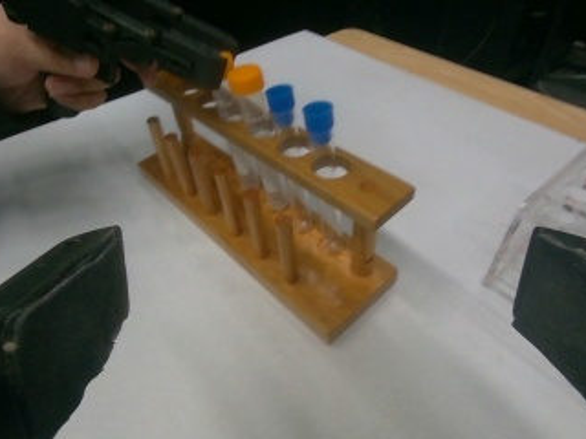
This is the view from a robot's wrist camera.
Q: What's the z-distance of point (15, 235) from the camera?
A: approximately 326 mm
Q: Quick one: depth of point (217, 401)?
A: approximately 223 mm
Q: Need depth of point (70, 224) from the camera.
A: approximately 332 mm
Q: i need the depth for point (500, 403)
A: approximately 217 mm
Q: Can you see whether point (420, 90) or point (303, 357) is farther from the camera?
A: point (420, 90)
